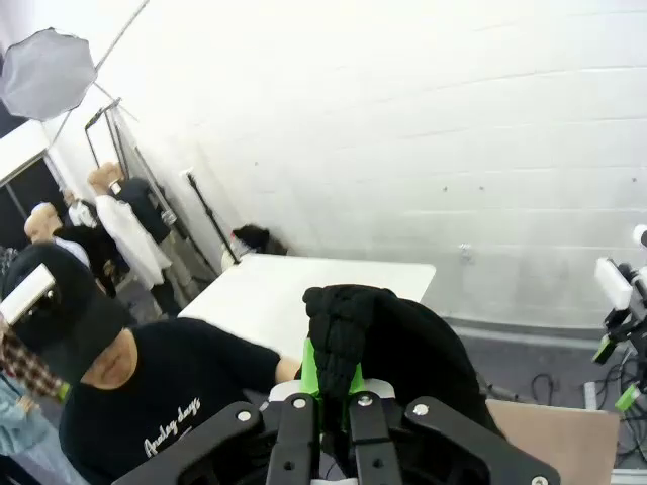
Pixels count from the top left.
Depth-wise, of the spot at x=111, y=79 and the spot at x=534, y=47, the nearer is the spot at x=534, y=47.
Depth-wise, of the spot at x=490, y=20 and the spot at x=464, y=340, the nearer is the spot at x=490, y=20.
Depth-wise, of the spot at x=315, y=179 and the spot at x=28, y=288, the nearer is the spot at x=28, y=288.
Seen from the camera, the spot at x=93, y=105 lies at a depth of 9.2 feet.
Measured in 3D, the distance from the spot at x=28, y=288 to the spot at x=464, y=340 is 7.0 feet.
The straight-line distance between the spot at x=315, y=179 and the spot at x=93, y=105 is 8.0 feet.
Measured in 3D, the distance from the spot at x=534, y=47 to the spot at x=490, y=20 is 0.6 feet.
